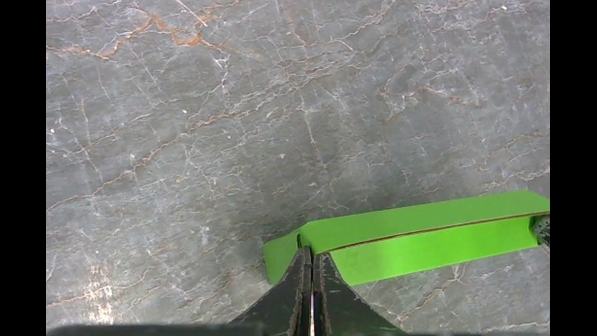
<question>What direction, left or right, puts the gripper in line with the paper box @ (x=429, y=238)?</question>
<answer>Right, no doubt.</answer>
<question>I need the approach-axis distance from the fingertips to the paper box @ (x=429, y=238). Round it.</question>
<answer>Estimated 2 centimeters.</answer>
